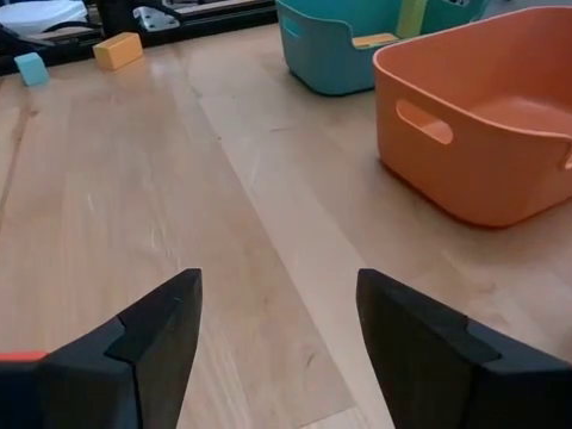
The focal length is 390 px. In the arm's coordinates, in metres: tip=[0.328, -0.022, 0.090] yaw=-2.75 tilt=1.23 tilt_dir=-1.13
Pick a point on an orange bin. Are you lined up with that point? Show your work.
Orange bin: pixel (498, 88)
Where the gripper would land if lowered straight down: (298, 425)
Offset right in the picture ≈ 0.211 m
Offset up in the picture ≈ 0.270 m
Picture right, in the arm's axes = (cos(yaw), sin(yaw)) = (cos(-2.75), sin(-2.75)) = (-0.924, -0.382)
Picture up, in the arm's axes = (-sin(yaw), cos(yaw)) = (0.382, -0.924)
Move = offset right · picture right + offset up · picture up = 0.211 · (-0.924, -0.382) + 0.270 · (0.382, -0.924) = (-0.092, -0.330) m
Target = tip + move = (0.328, -0.022) + (-0.092, -0.330) = (0.236, -0.352) m
Distance to move = √((-0.092)² + (-0.330)²) = 0.343 m
Lined up (within 0.02 m)? 0.343 ≥ 0.02, so no
